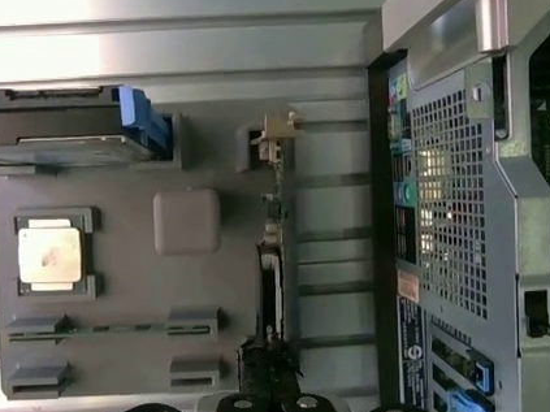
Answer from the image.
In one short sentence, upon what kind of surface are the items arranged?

The items are arranged over a ridged, silvery metallic-looking surface.

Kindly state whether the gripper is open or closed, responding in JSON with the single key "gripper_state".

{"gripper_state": "closed"}

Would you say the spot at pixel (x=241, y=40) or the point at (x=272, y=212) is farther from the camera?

The spot at pixel (x=241, y=40).

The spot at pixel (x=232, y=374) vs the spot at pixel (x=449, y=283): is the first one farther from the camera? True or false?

True.

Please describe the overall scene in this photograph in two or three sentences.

A grey fixture holds several computer components, including a square metal-topped processor, a long thin circuit board and a dark drive-like unit with a blue latch. A narrow circuit board with a metal bracket stands upright near the fixture's right edge, with the dark gripper fingers at its lower end. To the right is a metal computer case with a perforated panel and a row of ports.

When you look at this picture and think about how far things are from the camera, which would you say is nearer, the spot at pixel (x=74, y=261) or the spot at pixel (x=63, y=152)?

The spot at pixel (x=63, y=152).

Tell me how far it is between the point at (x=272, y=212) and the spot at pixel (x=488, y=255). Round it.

Roughly 12 centimeters.

